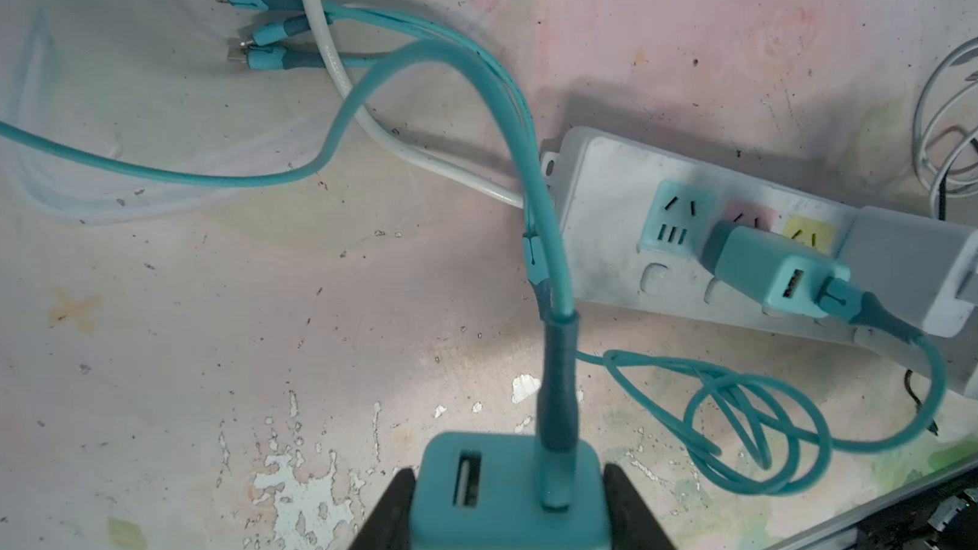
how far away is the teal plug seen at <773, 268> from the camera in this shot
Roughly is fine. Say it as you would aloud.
One hundred seventy-three millimetres
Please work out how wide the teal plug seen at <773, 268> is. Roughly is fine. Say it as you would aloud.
Twenty-nine millimetres
